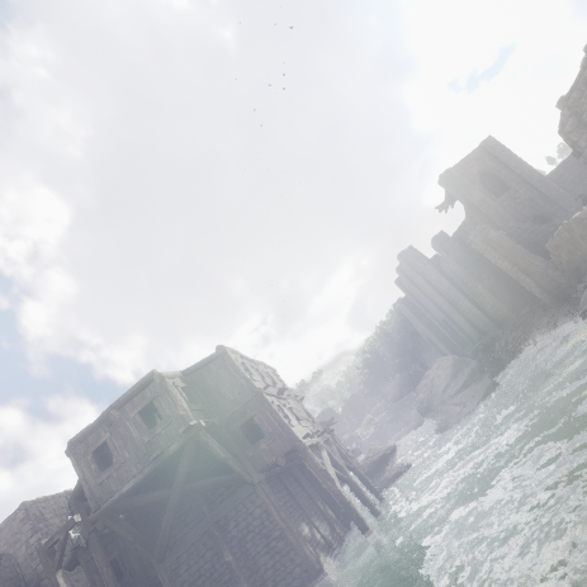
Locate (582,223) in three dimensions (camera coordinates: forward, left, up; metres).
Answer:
(19.73, -14.47, 3.48)

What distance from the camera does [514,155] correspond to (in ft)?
113

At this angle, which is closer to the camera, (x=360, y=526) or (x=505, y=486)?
(x=505, y=486)

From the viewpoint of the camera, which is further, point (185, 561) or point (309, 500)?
point (309, 500)

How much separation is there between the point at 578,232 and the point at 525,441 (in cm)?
1292

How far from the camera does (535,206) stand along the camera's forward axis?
108 feet

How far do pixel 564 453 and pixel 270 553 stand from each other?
1118 centimetres

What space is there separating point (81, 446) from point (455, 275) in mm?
31075

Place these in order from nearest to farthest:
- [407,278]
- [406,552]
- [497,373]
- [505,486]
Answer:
[505,486]
[406,552]
[497,373]
[407,278]

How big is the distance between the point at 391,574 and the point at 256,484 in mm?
6516

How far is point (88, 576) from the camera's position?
63.7 ft

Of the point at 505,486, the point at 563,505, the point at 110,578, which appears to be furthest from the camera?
the point at 110,578

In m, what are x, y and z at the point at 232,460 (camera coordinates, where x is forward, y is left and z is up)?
(16.19, 2.37, -6.60)

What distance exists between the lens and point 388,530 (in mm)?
16075

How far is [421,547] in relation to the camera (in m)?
11.8

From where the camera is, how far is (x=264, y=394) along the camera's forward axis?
58.7 feet

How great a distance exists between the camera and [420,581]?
9795 millimetres

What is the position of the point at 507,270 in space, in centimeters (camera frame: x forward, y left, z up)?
(2790, -1505, 160)

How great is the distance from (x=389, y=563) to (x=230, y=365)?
388 inches

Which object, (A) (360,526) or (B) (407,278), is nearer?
(A) (360,526)

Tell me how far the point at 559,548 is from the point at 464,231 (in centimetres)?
3027

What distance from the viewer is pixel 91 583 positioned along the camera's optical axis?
1929 centimetres

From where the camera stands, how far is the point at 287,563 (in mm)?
15379
